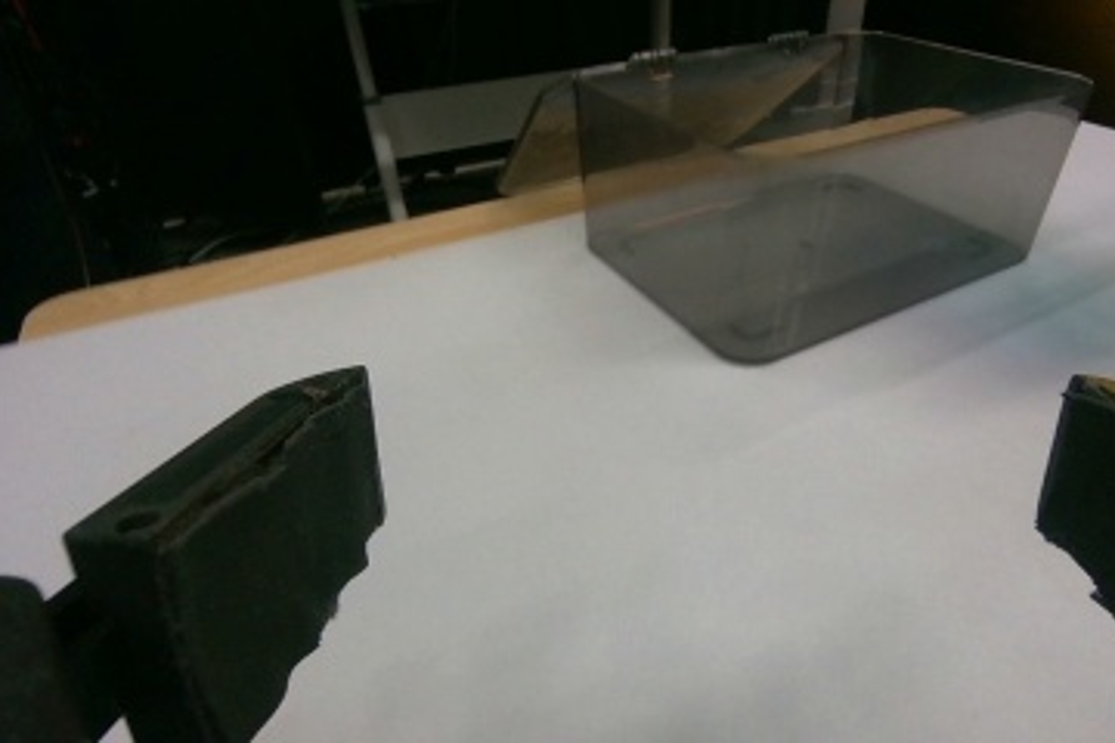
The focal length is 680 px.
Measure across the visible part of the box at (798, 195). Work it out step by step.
Real size ≈ 25.7 cm
Edges: (586, 223), (1059, 161)
Size in pixels = √((1059 - 586)² + (223 - 161)²) = 477 px
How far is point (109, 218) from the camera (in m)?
1.354
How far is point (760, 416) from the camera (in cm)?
28.6
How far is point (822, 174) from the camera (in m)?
0.268
